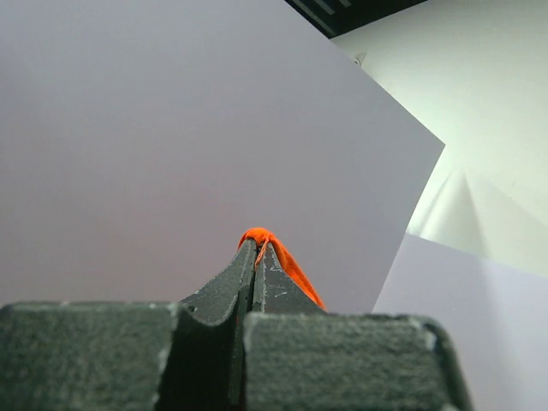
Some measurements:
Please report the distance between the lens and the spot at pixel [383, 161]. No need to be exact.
about 102cm
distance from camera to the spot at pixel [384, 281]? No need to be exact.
about 112cm
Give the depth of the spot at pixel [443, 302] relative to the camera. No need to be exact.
about 93cm
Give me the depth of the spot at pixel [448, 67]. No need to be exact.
about 138cm
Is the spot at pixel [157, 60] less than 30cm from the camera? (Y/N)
N
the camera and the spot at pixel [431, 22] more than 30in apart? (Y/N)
Y
